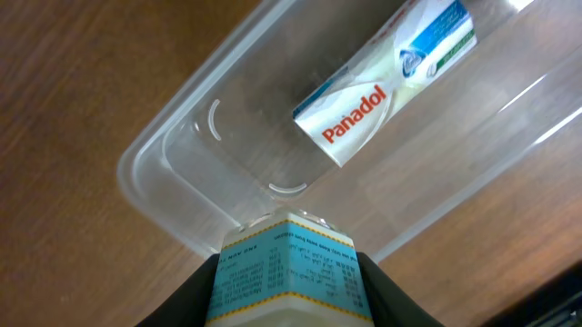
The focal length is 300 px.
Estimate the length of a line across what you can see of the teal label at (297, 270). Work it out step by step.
Physical size ≈ 3.8 cm
Opposite edges: (217, 270), (359, 270)
Size in pixels = 359 − 217 = 142 px
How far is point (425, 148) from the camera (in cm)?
24.8
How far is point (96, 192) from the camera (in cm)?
23.7
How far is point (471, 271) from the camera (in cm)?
31.0
